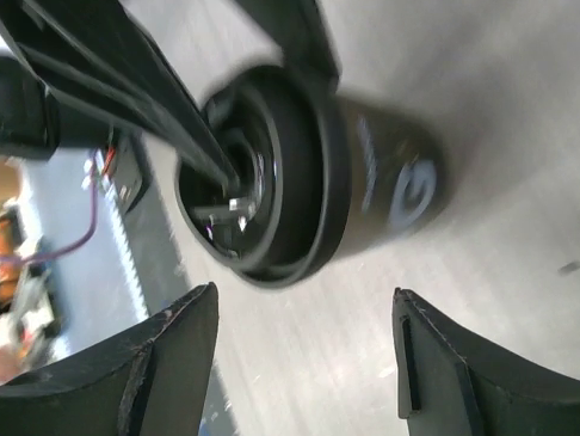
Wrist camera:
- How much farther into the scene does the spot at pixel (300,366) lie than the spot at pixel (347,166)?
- 17.1 cm.
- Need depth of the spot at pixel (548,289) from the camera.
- 19.0 cm.
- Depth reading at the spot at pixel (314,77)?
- 15.8 cm.
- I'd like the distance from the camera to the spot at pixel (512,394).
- 6.1 cm.
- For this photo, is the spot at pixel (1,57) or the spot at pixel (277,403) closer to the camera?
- The spot at pixel (277,403).
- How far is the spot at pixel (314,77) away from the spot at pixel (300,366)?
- 22.1 cm.
